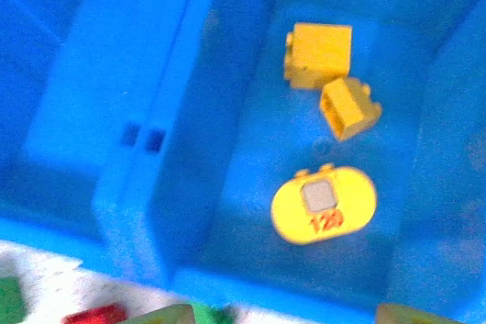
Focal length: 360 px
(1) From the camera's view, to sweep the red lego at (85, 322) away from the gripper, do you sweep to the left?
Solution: yes
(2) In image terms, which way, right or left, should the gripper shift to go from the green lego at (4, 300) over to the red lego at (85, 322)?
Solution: right
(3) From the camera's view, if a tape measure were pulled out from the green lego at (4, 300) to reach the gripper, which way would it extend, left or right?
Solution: right
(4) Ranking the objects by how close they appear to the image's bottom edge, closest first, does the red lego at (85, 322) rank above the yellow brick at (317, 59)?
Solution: yes
